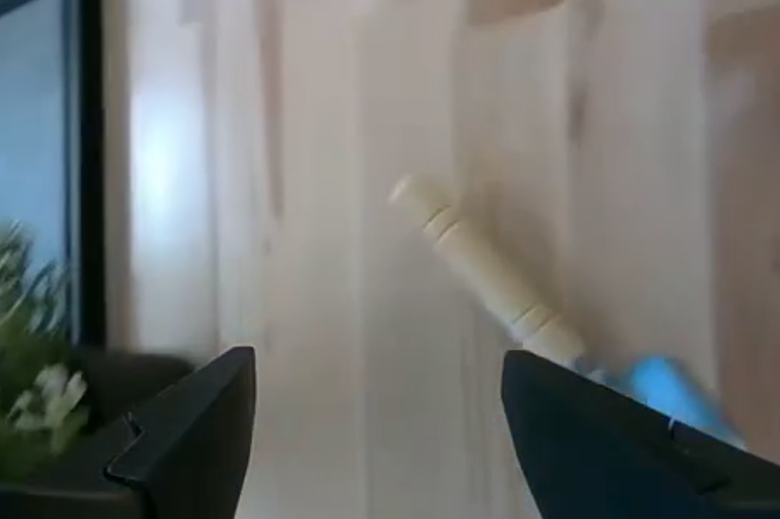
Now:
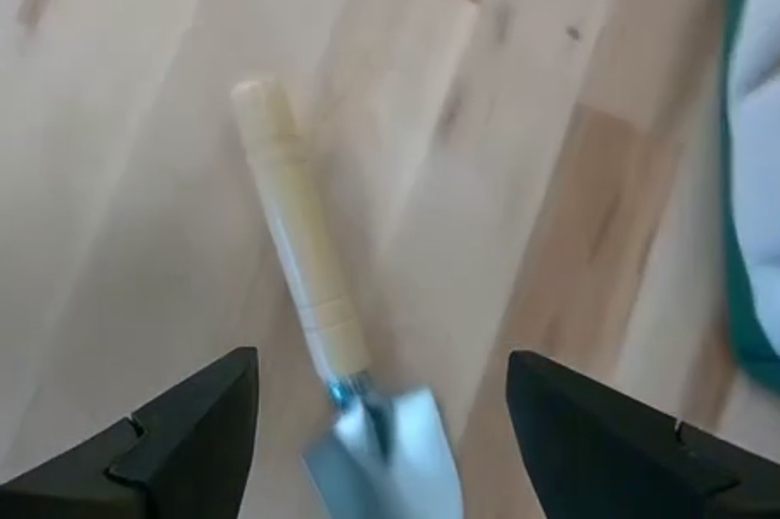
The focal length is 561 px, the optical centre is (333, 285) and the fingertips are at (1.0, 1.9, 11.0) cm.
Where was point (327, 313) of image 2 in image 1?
[530, 321]
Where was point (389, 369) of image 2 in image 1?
[608, 348]
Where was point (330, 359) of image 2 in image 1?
[551, 354]
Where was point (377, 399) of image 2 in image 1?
[607, 378]
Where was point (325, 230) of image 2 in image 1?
[497, 261]
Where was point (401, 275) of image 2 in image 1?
[589, 263]
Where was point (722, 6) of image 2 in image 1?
out of view
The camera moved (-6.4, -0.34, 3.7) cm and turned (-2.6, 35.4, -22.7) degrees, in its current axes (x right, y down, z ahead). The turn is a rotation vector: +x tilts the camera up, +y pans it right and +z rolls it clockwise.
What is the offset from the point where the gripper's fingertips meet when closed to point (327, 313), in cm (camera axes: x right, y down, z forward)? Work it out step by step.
In image 1: (530, 321)
Lens distortion: small
Corrected for the turn = (530, 321) rotated by (2.6, -35.4, 22.7) degrees = (157, 298)
Parallax in x = 157 - 327 = -170 px
Pixels from centre = 157 - 333 = -176 px
Depth = (focal length * move right - pixels from centre * move ahead) / parallax = (561 * (-6.4) - (-176) * 3.7) / (-170) = (-3590.4 - (-651.2)) / (-170) = -2939.2 / (-170) = 17.3 cm
Right of the camera = (x - centre x) * depth / focal length = (327 - 333) * 17.3 / 561 = -0.2 cm
Down from the camera = (y - centre y) * depth / focal length = (313 - 285) * 17.3 / 561 = 0.9 cm
From the fingertips = (right, down, depth) - fingertips = (-0.2, 0.9, 17.3) - (1.0, 1.9, 11.0) = (-1.2, -1.0, 6.3) cm
Would the fingertips close on that exact spot? no
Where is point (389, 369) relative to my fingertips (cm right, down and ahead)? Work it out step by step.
In image 1: (608, 348)
Lens distortion: small
Corrected for the turn = (608, 348) rotated by (2.6, -35.4, 22.7) degrees = (213, 345)
Parallax in x = 213 - 389 = -176 px
Pixels from centre = 213 - 333 = -120 px
Depth = (focal length * move right - pixels from centre * move ahead) / parallax = (561 * (-6.4) - (-120) * 3.7) / (-176) = (-3590.4 - (-444)) / (-176) = -3146.4 / (-176) = 17.9 cm
Right of the camera = (x - centre x) * depth / focal length = (389 - 333) * 17.9 / 561 = 1.8 cm
Down from the camera = (y - centre y) * depth / focal length = (369 - 285) * 17.9 / 561 = 2.7 cm
From the fingertips = (right, down, depth) - fingertips = (1.8, 2.7, 17.9) - (1.0, 1.9, 11.0) = (0.8, 0.8, 6.9) cm
Would the fingertips close on that exact spot? no
